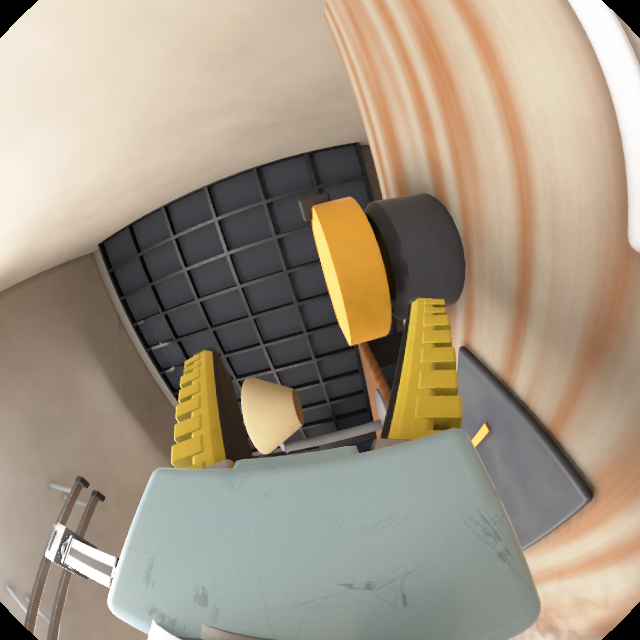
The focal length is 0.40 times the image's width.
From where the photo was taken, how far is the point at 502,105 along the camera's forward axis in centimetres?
6.8

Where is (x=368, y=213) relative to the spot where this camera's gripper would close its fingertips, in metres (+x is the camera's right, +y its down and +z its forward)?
(0.041, -0.096, 0.045)

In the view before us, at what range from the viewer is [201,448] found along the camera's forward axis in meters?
0.069

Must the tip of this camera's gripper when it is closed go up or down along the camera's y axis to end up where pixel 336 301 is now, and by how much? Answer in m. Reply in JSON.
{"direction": "up", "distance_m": 0.027}

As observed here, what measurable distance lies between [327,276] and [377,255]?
0.191 ft

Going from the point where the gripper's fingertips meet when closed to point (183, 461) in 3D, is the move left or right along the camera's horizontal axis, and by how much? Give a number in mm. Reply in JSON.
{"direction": "left", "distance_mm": 40}

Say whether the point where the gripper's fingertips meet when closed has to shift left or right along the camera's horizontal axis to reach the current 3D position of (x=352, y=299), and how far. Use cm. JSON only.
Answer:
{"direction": "right", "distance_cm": 2.4}

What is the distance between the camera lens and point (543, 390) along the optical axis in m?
0.102

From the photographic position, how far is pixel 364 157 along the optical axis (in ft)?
5.565

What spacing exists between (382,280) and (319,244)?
57 millimetres

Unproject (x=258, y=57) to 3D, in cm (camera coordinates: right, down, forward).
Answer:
(-13.5, -57.5, 33.9)

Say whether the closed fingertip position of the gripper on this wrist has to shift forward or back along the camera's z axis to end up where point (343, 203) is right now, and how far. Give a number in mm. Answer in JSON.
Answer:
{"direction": "forward", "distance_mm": 28}

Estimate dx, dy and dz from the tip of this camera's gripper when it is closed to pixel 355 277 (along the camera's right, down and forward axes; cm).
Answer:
(2.5, -4.0, 1.3)

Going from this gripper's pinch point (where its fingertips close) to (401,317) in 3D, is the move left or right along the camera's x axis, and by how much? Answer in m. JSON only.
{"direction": "right", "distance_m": 0.070}

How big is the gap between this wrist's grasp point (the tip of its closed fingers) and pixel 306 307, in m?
1.926

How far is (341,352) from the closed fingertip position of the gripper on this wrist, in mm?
2083

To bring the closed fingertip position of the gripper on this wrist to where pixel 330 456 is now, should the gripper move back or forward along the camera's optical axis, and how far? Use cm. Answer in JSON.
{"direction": "back", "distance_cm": 8.7}

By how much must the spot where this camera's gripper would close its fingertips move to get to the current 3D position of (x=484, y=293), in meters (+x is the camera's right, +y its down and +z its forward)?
(0.115, -0.032, 0.009)

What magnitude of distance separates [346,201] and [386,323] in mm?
91

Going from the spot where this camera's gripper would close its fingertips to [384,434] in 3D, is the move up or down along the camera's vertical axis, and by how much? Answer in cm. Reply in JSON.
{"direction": "down", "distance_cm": 1.7}
